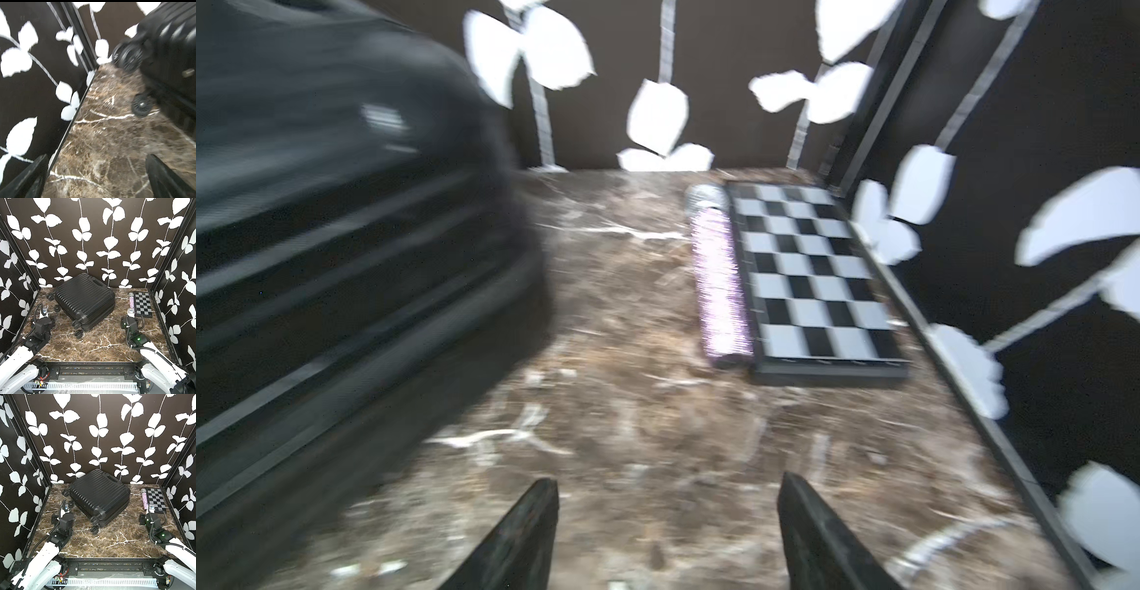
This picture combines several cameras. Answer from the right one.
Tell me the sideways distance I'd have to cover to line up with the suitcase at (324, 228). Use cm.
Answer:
15.4 cm to the left.
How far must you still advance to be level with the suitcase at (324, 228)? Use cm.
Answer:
8.3 cm.
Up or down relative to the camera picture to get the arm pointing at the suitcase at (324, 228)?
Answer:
Up.
